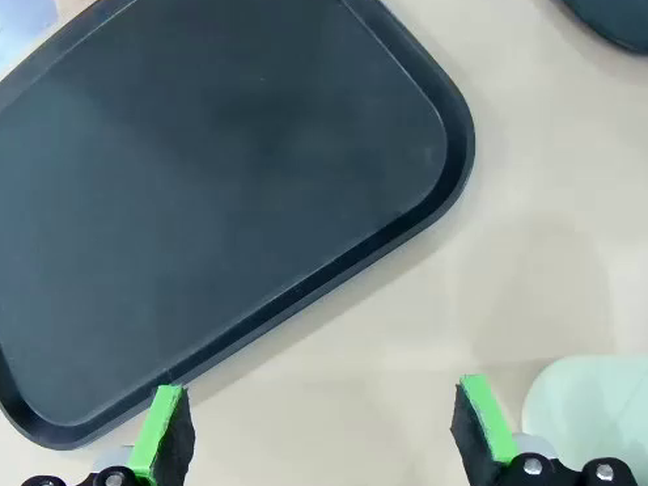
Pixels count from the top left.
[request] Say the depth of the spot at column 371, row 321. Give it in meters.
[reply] About 0.250 meters
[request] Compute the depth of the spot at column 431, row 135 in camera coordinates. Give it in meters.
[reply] About 0.260 meters
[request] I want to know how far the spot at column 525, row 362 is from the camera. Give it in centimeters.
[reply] About 23.8 centimeters
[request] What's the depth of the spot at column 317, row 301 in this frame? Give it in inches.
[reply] About 10.0 inches
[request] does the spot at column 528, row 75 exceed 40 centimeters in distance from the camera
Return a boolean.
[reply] False
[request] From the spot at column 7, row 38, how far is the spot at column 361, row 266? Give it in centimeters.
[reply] About 182.9 centimeters
